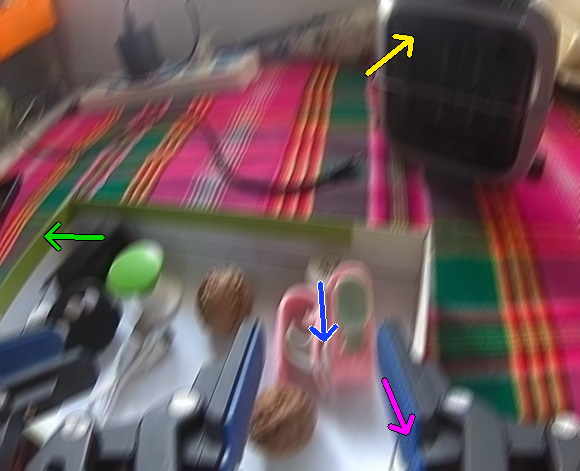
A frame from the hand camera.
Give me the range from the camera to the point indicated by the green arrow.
Roughly 0.216 m.
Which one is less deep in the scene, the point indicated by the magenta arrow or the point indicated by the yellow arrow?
The point indicated by the magenta arrow.
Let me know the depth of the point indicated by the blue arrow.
Roughly 0.157 m.
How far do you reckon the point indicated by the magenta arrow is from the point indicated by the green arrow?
Roughly 0.245 m.
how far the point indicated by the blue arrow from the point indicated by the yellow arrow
Roughly 0.178 m.
